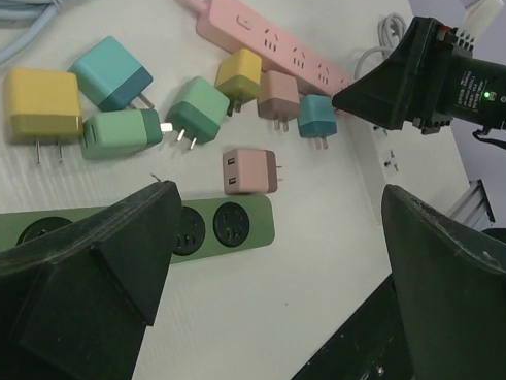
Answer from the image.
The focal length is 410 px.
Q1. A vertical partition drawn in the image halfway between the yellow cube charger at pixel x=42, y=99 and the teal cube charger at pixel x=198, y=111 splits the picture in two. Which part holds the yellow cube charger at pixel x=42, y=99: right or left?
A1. left

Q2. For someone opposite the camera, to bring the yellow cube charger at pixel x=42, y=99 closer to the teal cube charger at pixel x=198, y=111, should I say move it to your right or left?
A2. left

